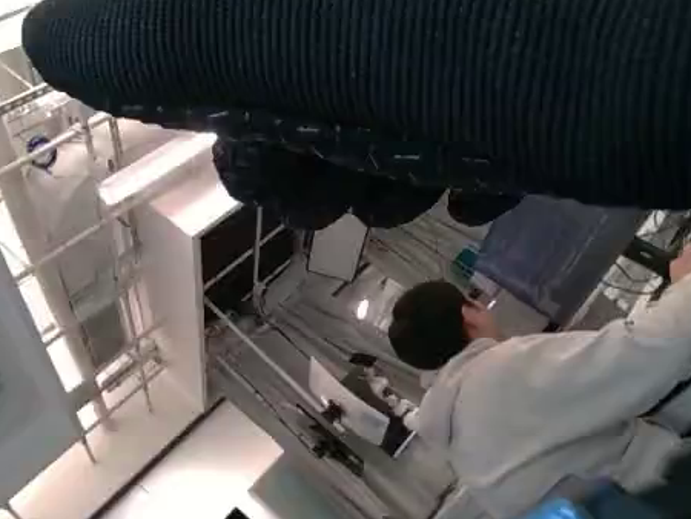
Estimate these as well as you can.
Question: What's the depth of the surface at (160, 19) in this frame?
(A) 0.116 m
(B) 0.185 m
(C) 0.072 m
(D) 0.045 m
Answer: (C)

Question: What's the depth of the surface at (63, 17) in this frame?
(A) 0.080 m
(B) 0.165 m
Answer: (A)

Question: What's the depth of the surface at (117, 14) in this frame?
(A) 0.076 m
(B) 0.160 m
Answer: (A)

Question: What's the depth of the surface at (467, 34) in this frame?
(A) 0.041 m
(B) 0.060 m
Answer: (B)

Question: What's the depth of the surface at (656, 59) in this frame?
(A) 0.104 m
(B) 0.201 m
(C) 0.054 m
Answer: (C)

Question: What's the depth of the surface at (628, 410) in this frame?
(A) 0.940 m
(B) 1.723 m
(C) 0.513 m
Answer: (A)

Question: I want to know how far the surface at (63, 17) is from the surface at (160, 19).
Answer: 0.018 m.

